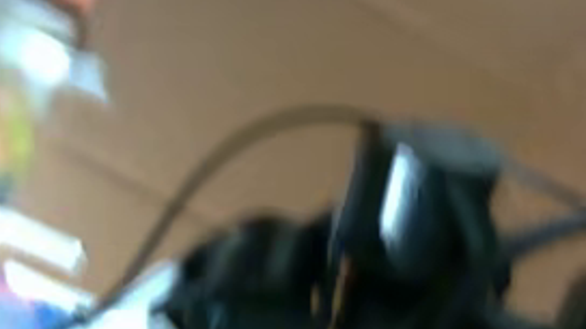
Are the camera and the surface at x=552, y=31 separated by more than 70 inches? No
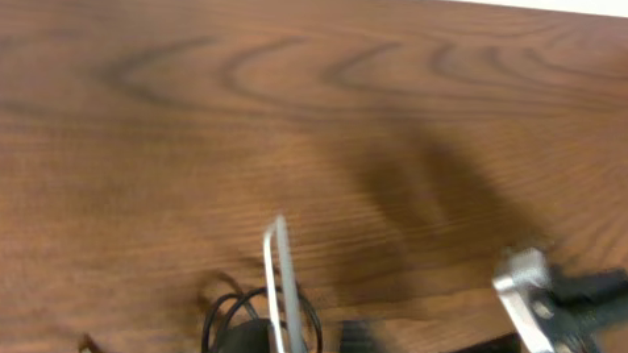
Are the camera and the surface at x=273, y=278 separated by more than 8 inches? Yes
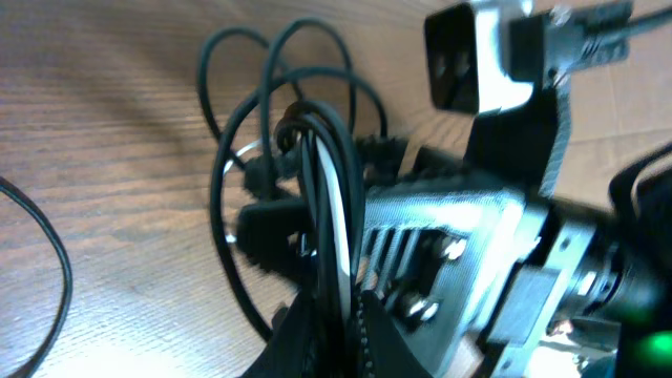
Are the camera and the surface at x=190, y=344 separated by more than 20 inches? No
